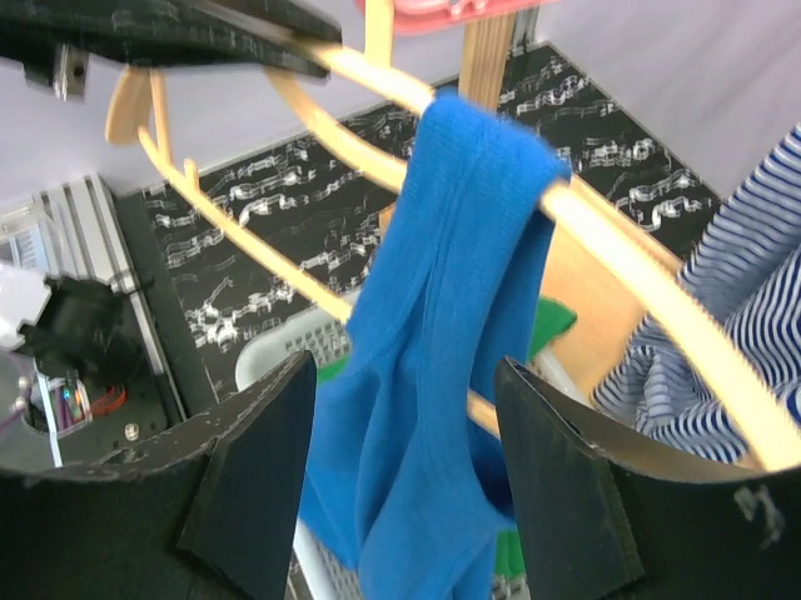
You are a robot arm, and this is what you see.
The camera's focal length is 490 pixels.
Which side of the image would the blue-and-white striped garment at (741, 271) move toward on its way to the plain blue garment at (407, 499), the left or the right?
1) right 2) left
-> 2)
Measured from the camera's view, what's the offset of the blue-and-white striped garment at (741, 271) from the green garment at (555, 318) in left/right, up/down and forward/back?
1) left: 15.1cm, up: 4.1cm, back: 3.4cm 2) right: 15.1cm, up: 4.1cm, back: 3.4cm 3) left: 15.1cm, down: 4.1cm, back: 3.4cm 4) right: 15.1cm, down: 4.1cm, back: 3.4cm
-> 2)
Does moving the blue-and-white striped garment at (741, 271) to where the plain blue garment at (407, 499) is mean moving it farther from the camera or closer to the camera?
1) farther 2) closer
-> 2)
